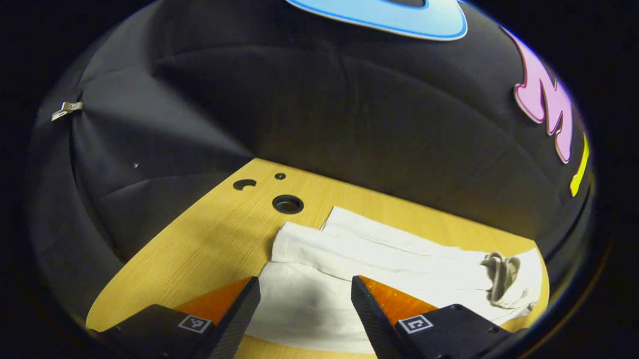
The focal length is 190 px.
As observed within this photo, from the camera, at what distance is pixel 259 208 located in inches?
11.54

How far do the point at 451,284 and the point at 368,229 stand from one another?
17.9 centimetres

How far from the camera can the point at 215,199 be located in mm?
289

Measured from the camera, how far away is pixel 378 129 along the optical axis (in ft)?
0.964

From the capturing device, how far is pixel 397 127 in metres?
0.283

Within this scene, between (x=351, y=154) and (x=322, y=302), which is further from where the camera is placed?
(x=351, y=154)

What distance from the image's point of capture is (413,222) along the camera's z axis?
1.077 ft

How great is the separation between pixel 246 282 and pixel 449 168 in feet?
1.216

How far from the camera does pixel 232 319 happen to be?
0.220 ft

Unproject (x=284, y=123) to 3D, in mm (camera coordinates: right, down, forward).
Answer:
(-61, -115, 328)

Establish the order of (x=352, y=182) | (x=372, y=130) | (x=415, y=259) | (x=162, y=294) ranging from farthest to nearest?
(x=352, y=182)
(x=372, y=130)
(x=415, y=259)
(x=162, y=294)

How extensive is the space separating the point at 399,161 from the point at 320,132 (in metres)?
0.154

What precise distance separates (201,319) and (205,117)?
15.83 inches

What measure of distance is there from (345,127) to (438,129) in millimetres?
158

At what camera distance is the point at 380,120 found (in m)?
0.283

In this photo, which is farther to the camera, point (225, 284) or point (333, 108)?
point (333, 108)

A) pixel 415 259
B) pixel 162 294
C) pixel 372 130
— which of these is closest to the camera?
pixel 162 294

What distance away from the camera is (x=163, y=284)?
127 mm

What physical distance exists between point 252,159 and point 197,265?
0.993 feet

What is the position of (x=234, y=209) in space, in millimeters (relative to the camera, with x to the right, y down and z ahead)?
(-135, 53, 279)

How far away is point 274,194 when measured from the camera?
0.336m

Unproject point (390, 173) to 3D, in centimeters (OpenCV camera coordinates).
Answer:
(13.8, -1.4, 35.3)

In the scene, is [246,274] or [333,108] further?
[333,108]
